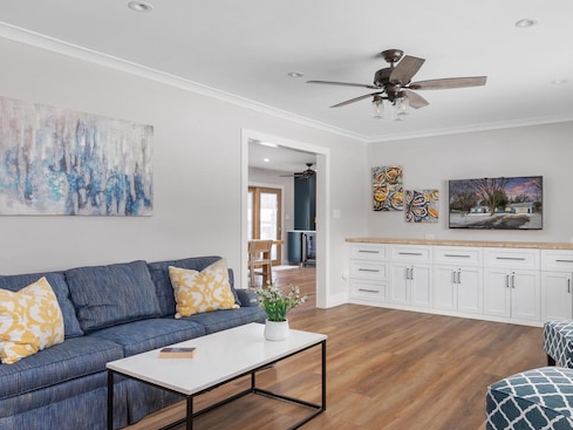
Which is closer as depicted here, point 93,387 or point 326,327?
point 93,387

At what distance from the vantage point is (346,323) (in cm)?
522

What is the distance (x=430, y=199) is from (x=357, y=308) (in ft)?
6.19

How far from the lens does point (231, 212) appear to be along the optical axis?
4695 millimetres

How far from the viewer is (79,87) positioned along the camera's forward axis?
3499 millimetres

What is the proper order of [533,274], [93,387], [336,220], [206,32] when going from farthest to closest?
1. [336,220]
2. [533,274]
3. [206,32]
4. [93,387]

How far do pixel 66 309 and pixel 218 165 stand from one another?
206 cm

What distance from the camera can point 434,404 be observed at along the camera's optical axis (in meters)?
2.94

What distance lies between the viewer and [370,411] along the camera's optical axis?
2.85 m

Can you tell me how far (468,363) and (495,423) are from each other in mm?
1857

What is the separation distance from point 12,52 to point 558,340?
4.23m

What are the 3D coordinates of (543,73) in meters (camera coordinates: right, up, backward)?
(2.23, 1.23, -3.80)

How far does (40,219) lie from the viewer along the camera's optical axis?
3.28 m

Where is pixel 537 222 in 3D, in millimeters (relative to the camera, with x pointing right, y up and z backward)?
(3171, -89, -5502)

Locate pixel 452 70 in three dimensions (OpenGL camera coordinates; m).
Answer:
(1.42, 1.23, -3.78)

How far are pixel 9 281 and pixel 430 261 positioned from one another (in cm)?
463

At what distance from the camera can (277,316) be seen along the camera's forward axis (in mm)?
2837

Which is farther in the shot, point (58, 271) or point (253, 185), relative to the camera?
point (253, 185)

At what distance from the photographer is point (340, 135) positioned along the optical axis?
21.0 ft

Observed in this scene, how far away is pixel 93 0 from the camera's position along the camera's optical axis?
270cm

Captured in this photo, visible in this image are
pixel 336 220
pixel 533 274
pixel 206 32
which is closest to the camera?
pixel 206 32

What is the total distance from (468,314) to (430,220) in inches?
58.5
